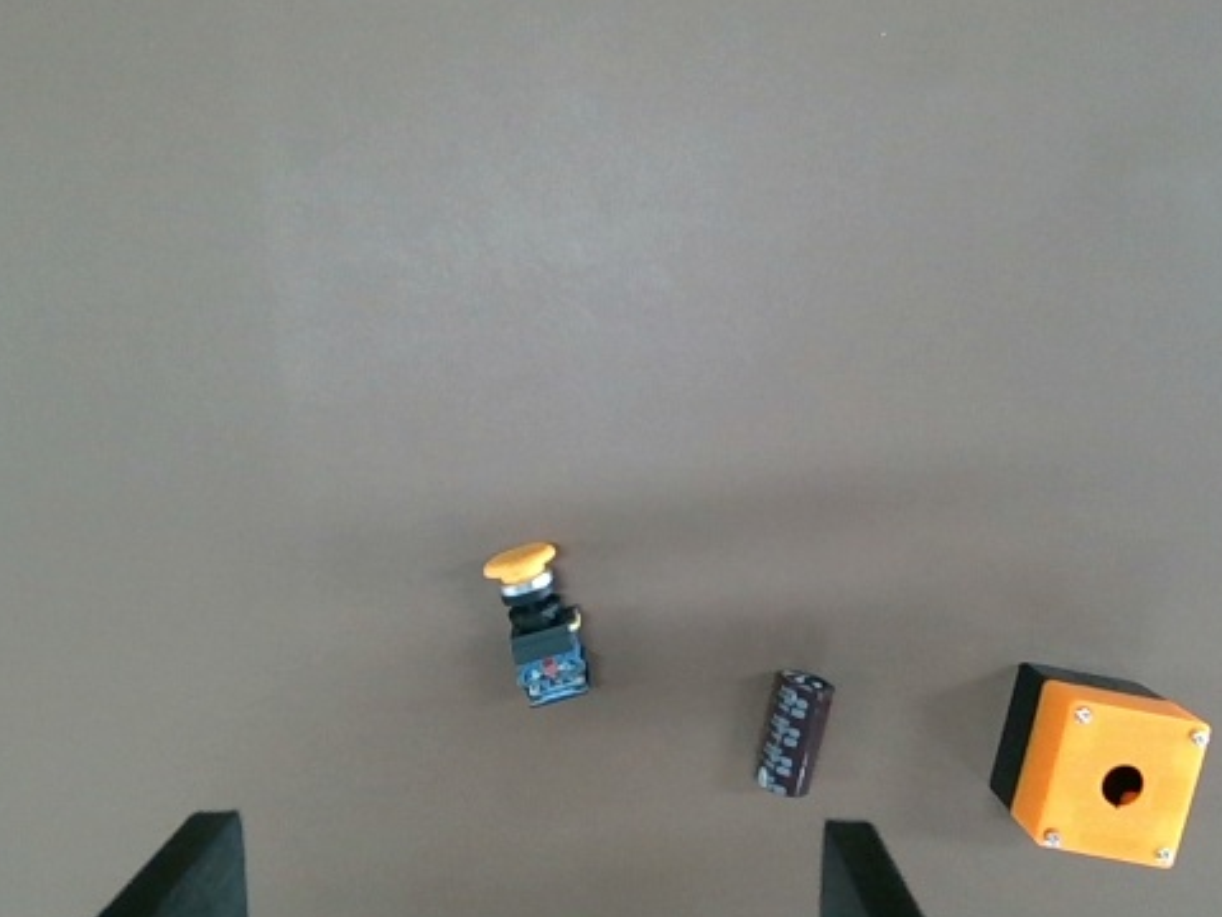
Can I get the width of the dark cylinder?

I'd estimate 3.3cm.

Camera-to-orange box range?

I'd say 48.2cm.

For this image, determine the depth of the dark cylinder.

Looks like 51.8cm.

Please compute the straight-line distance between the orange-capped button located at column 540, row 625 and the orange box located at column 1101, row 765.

It comes to 28.7cm.

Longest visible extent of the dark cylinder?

It's about 6.6cm long.

